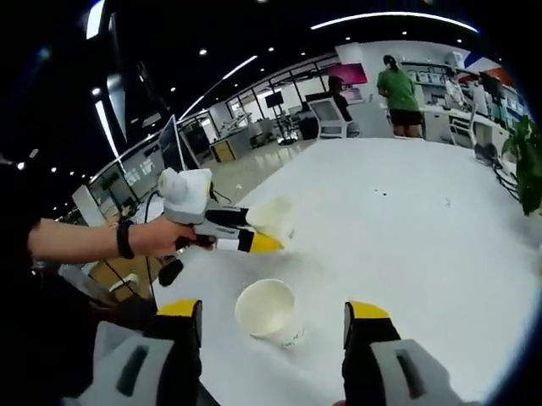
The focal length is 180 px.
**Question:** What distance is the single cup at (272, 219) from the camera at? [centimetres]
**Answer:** Roughly 27.2 centimetres.

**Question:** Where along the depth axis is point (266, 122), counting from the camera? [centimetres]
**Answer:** I'd estimate 489.1 centimetres.

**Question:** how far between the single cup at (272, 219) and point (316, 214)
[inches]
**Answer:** I get 9.0 inches.

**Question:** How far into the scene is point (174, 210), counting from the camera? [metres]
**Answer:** The depth is 0.219 metres.

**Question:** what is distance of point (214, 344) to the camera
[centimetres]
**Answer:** It's roughly 25.3 centimetres from the lens.

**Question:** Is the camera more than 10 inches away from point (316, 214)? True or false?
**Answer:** True.

